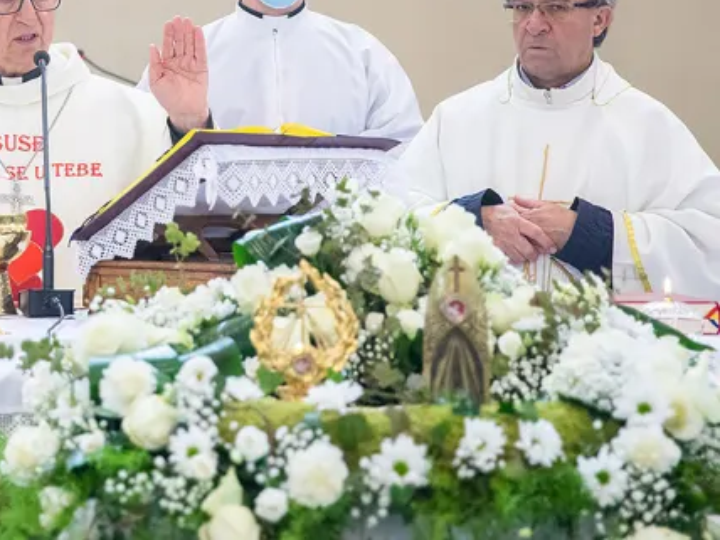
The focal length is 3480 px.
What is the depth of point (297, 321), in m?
4.87
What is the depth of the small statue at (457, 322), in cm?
470.3
